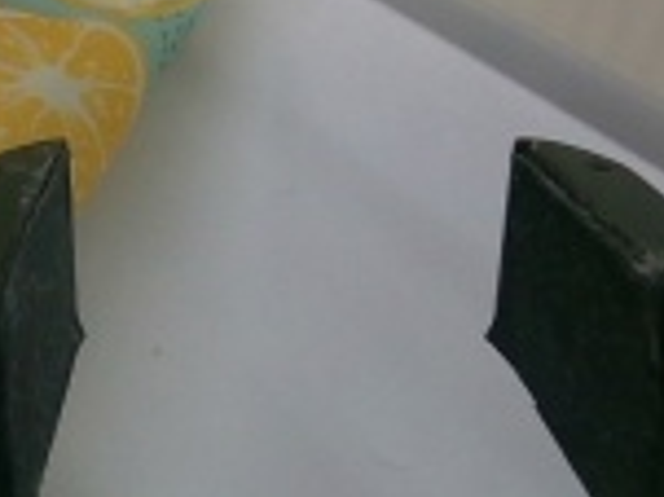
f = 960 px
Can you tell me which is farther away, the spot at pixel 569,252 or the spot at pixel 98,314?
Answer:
The spot at pixel 98,314.
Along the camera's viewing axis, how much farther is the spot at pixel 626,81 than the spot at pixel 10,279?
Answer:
13.1 centimetres.
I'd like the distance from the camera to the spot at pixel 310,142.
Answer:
20.7 centimetres.
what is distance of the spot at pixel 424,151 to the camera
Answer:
20.3 centimetres.
